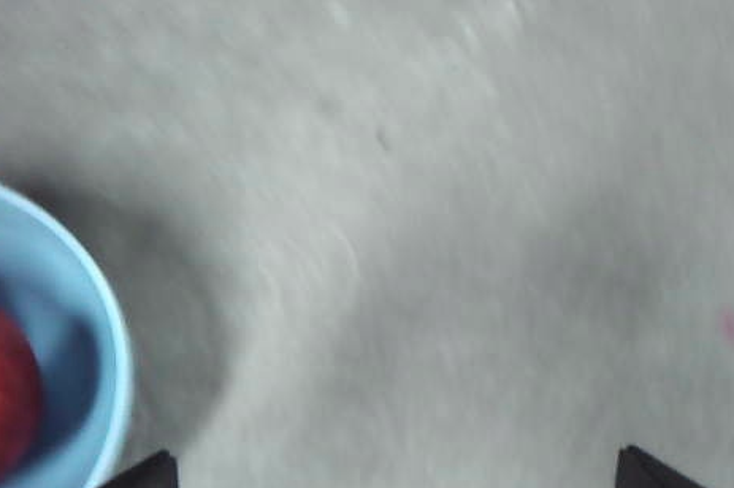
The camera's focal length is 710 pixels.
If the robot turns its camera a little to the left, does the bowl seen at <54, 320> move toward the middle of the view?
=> yes
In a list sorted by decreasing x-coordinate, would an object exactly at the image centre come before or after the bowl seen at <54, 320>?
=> before
